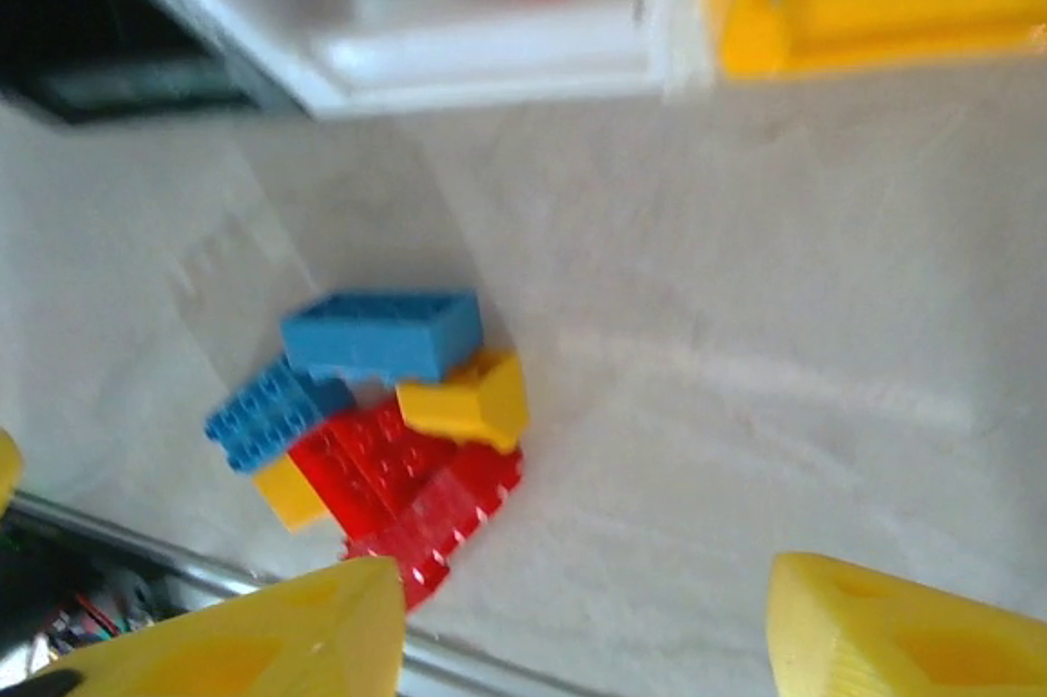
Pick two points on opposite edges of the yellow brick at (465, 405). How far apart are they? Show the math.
Physical size ≈ 4.2 cm
Edge pixels: (404, 415), (524, 396)
Size in pixels = √((524 - 404)² + (415 - 396)²) = 121 px
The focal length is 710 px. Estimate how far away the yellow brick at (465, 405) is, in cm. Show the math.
Depth = focal length × physical size / size in pixels = 710 × 4.2 / 121 = 24.6 cm
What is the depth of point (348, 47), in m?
0.185
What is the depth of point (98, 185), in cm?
30.4
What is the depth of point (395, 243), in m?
0.256
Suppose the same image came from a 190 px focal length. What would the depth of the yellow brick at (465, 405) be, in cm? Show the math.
Depth = focal length × physical size / size in pixels = 190 × 4.2 / 121 = 6.6 cm
